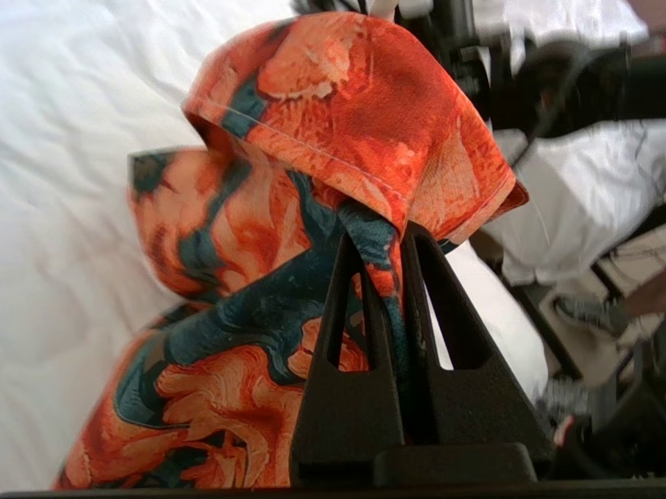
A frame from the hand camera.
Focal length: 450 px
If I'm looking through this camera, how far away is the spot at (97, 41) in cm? 50.2
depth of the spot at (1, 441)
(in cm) 30.4
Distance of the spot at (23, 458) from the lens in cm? 30.5
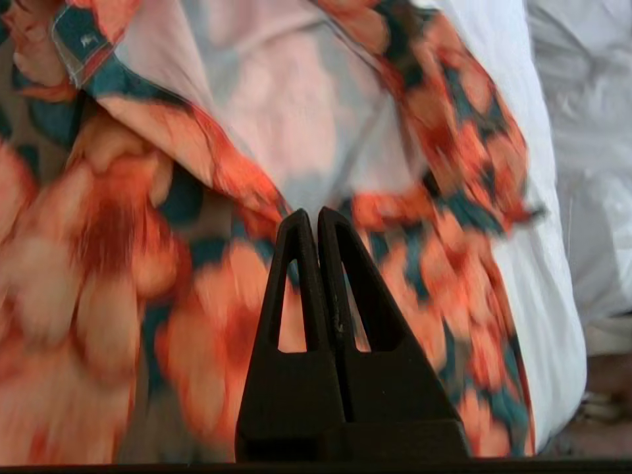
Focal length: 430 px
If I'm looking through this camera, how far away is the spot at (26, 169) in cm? 17.7
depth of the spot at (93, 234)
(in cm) 18.0
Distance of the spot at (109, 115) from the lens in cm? 19.3
